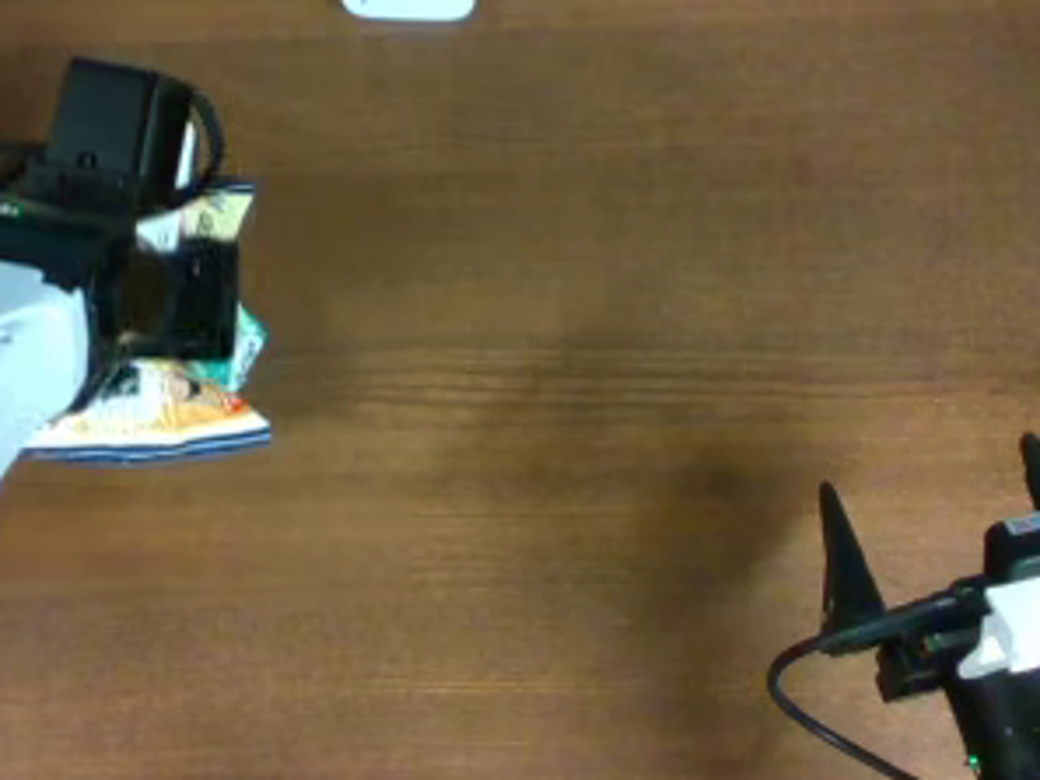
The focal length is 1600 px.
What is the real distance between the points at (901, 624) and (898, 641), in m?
0.008
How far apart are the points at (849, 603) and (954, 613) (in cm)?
4.5
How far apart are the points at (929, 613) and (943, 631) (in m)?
0.009
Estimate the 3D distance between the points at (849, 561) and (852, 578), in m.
0.010
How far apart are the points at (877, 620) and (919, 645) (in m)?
0.020
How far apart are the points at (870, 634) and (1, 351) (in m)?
0.401
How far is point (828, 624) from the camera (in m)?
0.751
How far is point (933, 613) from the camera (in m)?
0.701
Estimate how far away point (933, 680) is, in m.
0.726
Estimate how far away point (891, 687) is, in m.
0.726
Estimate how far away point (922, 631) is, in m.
0.699
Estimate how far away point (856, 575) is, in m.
0.720
